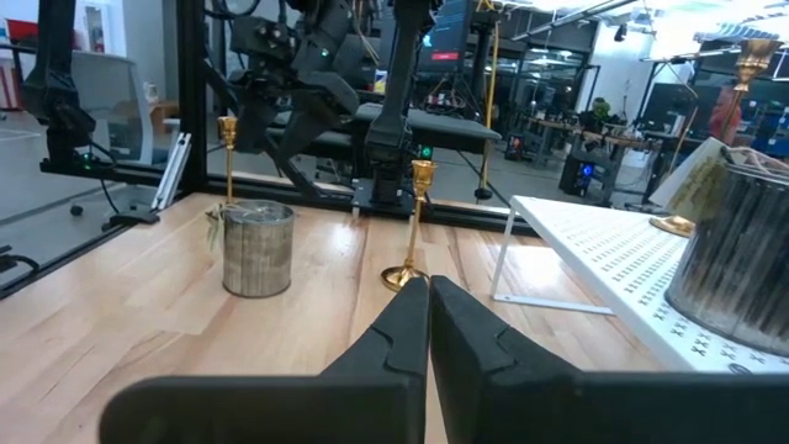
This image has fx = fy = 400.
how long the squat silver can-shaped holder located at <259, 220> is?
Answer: Approx. 10.6 centimeters.
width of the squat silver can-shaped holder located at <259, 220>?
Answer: Approx. 7.0 centimeters.
